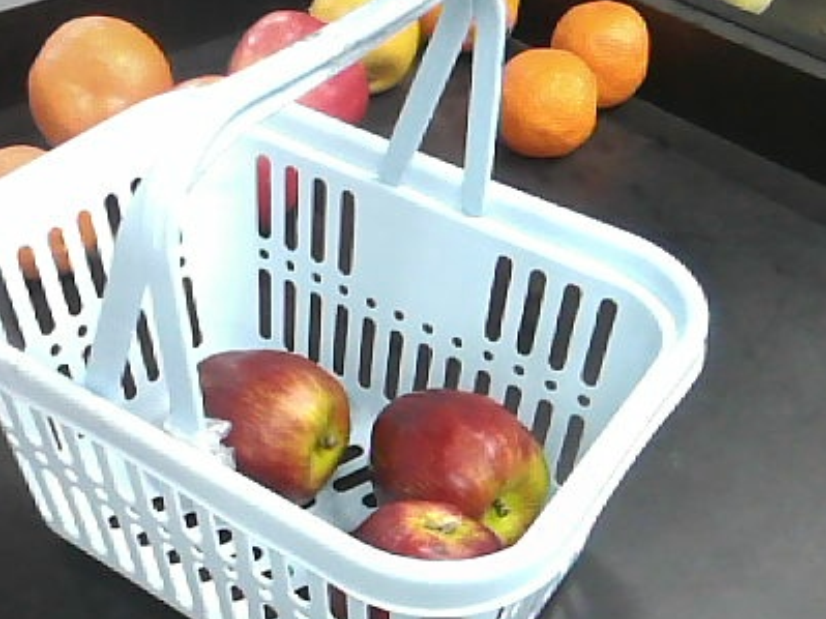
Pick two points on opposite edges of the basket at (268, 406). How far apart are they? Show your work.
Real size ≈ 25.6 cm
Endpoints: (70, 541), (562, 208)
Apparent size = sqrt((562 - 70)^2 + (541 - 208)^2) = 594 px
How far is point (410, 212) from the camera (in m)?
0.450
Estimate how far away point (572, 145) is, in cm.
71.6
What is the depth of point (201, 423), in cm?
31.5
